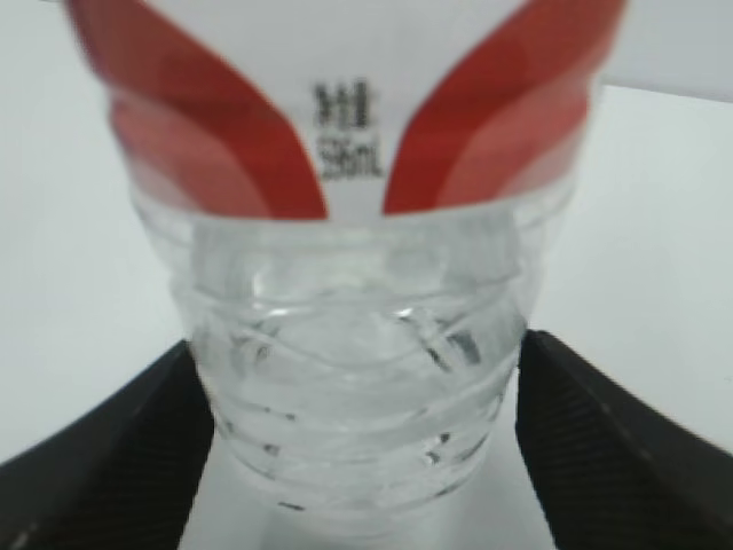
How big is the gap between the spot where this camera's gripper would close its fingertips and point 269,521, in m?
0.056

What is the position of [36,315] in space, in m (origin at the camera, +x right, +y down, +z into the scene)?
(-0.112, 0.021, 0.190)

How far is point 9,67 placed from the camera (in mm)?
303

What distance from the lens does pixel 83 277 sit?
20.2 centimetres

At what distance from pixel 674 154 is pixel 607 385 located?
8.24 inches

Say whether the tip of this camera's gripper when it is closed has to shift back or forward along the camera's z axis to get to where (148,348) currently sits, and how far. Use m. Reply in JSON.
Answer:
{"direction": "forward", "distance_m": 0.059}

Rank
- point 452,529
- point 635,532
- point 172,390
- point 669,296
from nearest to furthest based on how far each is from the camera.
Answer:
1. point 635,532
2. point 172,390
3. point 452,529
4. point 669,296

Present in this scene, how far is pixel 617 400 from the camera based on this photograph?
0.088 metres

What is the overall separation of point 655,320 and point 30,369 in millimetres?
205

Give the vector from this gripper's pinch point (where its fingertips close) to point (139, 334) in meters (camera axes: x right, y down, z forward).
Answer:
(-0.074, 0.001, 0.064)

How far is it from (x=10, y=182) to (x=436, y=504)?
0.694 ft

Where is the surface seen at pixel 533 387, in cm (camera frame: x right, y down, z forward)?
(3.1, 2.6, 10.8)

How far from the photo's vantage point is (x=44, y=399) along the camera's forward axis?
0.169m

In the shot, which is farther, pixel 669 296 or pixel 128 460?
pixel 669 296

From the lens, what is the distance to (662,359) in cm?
18.3

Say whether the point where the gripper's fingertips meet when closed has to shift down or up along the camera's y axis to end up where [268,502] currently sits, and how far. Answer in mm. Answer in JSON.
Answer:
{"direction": "down", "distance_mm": 40}

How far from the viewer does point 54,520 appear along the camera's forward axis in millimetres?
62

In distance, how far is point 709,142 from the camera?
0.270m

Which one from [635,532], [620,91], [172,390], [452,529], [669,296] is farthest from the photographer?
[620,91]

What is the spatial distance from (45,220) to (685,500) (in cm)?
23.0

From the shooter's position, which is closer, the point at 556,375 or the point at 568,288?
the point at 556,375

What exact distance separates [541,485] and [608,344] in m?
0.093

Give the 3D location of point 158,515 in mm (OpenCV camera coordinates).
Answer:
(-34, 43, 93)

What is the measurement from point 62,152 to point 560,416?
242mm

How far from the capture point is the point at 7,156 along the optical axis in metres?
0.249

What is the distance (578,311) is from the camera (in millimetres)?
196
